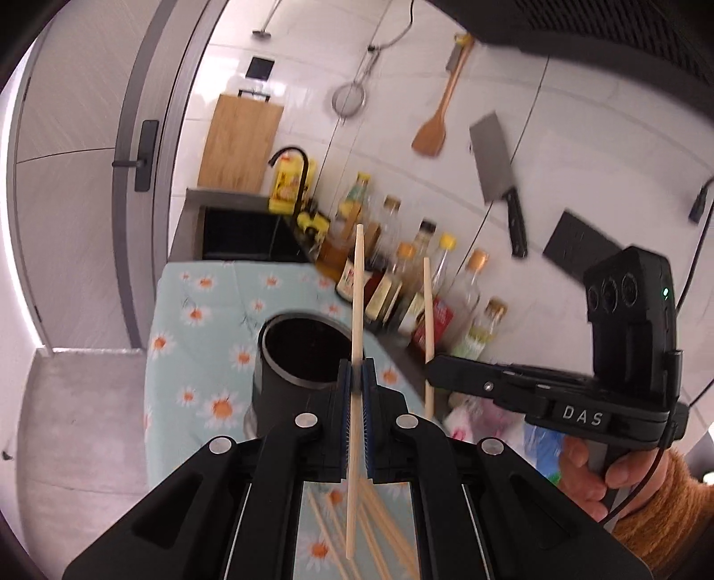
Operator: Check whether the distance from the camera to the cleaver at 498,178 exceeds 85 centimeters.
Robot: No.
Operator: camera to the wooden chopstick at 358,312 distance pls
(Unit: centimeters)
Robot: Roughly 13 centimeters.
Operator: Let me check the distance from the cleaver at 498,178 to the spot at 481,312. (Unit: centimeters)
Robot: Roughly 25 centimeters.
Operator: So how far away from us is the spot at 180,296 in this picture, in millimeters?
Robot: Roughly 461 millimeters.
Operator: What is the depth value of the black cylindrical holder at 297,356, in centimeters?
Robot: Roughly 31 centimeters.
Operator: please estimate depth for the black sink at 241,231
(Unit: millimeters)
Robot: Roughly 977 millimeters.
